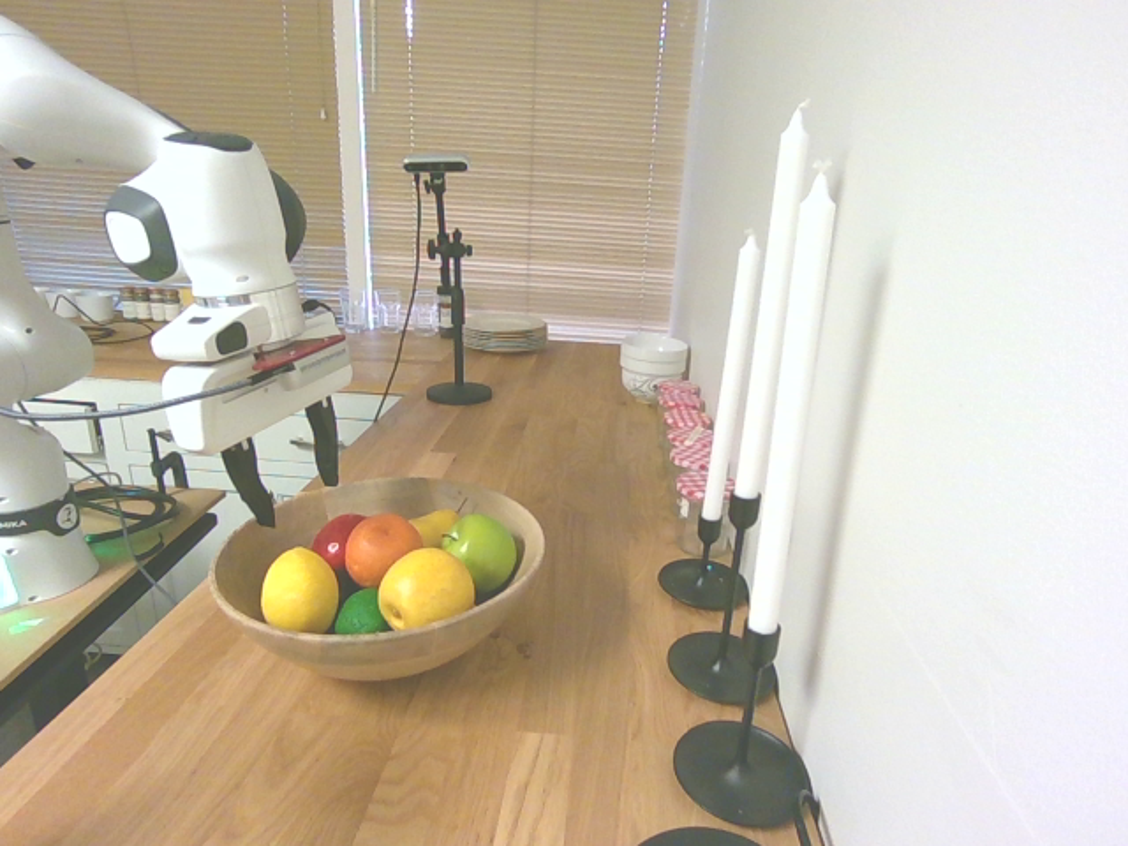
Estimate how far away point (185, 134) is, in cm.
55.8
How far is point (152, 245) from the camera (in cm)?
58.9
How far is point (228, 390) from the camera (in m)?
0.599
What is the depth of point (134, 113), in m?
0.711
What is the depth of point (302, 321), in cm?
64.1
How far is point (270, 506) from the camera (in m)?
0.658
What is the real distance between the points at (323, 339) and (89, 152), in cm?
31.4
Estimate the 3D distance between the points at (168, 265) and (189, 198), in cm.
7.3
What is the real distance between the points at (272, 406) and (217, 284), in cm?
12.0
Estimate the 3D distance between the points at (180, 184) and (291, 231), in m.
0.147
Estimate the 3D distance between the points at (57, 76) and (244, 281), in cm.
32.5
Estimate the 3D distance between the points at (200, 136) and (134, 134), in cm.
23.2
